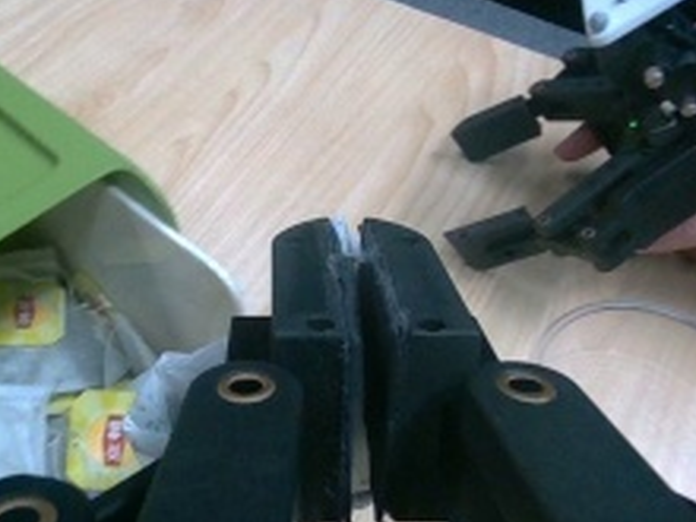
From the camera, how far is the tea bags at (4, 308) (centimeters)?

~22.2 centimeters

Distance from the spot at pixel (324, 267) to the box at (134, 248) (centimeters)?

~11.0 centimeters

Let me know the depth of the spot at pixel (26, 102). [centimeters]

~18.4 centimeters

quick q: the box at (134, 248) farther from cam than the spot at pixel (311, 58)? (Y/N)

N

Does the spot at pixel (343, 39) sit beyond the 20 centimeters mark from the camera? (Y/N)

Y

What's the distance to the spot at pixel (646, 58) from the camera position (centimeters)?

~25.5 centimeters

